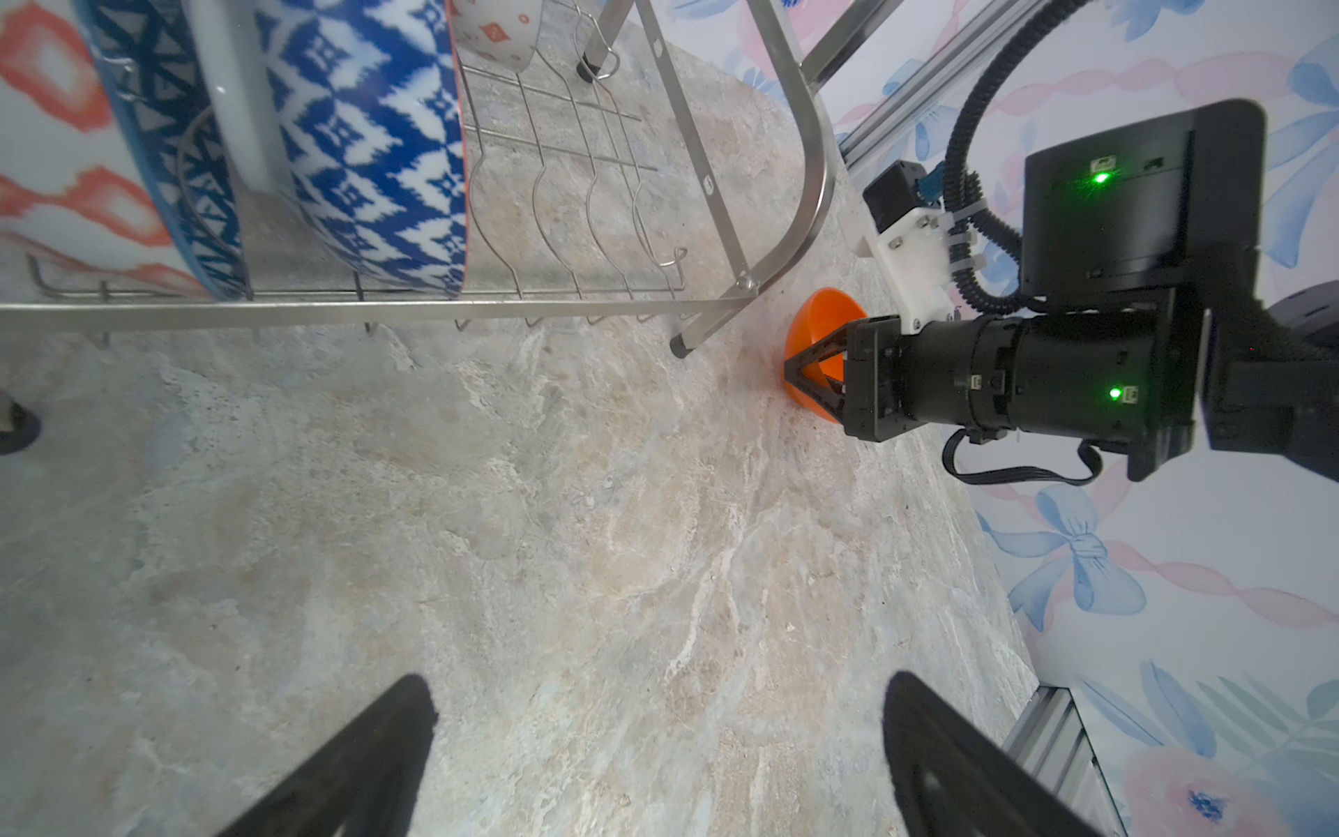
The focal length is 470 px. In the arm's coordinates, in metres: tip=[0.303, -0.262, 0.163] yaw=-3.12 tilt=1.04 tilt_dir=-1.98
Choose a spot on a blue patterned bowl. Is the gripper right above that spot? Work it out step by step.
Blue patterned bowl: pixel (360, 65)
Where the gripper would land: (467, 674)
Error right in the image ≈ -0.081 m
Error up in the image ≈ 0.130 m
Image right, in the arm's axes = (cos(yaw), sin(yaw)) = (cos(-3.12), sin(-3.12)) = (-1.000, -0.022)
Image up, in the arm's axes = (-sin(yaw), cos(yaw)) = (0.022, -1.000)
Move = error right × image right + error up × image up = -0.081 × (-1.000, -0.022) + 0.130 × (0.022, -1.000) = (0.084, -0.128) m
New position = tip + move = (0.303, -0.262) + (0.084, -0.128) = (0.387, -0.390) m
Distance to move = √(0.084² + (-0.128)²) = 0.153 m
Lined up (within 0.02 m)? 0.153 ≥ 0.02, so no
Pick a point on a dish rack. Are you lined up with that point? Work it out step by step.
Dish rack: pixel (104, 309)
Where the gripper would land: (467, 674)
Error right in the image ≈ -0.117 m
Error up in the image ≈ 0.078 m
Image right, in the arm's axes = (cos(yaw), sin(yaw)) = (cos(-3.12), sin(-3.12)) = (-1.000, -0.022)
Image up, in the arm's axes = (-sin(yaw), cos(yaw)) = (0.022, -1.000)
Move = error right × image right + error up × image up = -0.117 × (-1.000, -0.022) + 0.078 × (0.022, -1.000) = (0.119, -0.075) m
New position = tip + move = (0.303, -0.262) + (0.119, -0.075) = (0.422, -0.337) m
Distance to move = √(0.119² + (-0.075)²) = 0.141 m
Lined up (within 0.02 m)? 0.141 ≥ 0.02, so no
